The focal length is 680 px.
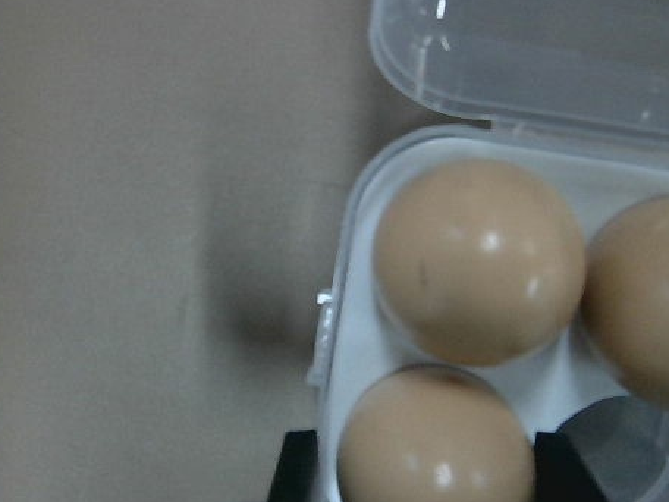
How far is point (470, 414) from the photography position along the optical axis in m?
0.134

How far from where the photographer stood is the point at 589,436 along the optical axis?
181 millimetres

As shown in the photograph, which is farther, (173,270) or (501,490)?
(173,270)

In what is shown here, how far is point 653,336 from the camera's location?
0.416ft

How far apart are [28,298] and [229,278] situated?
56mm

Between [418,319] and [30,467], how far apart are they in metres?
0.133

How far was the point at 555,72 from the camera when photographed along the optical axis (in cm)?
17.2

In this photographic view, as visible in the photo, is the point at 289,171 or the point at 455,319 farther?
the point at 289,171

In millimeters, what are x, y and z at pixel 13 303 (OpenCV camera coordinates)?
(-89, 15, 193)

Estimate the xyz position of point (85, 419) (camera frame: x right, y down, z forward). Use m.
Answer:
(-0.071, 0.048, 0.196)

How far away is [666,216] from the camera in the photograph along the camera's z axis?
0.440 ft

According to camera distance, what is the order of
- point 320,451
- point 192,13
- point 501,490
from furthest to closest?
point 192,13, point 320,451, point 501,490

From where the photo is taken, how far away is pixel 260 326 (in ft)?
0.623

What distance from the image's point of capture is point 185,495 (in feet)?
0.647

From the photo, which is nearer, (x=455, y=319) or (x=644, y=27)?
(x=455, y=319)

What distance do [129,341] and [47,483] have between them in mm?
49

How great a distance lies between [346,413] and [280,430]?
43 mm

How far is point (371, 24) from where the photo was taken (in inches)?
6.95

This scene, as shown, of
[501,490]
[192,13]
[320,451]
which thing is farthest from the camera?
[192,13]

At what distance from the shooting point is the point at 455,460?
128mm

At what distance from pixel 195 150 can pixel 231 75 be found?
0.022m

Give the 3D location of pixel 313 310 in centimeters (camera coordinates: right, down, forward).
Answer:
(-0.6, 1.7, 18.9)

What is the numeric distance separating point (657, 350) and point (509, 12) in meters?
0.094
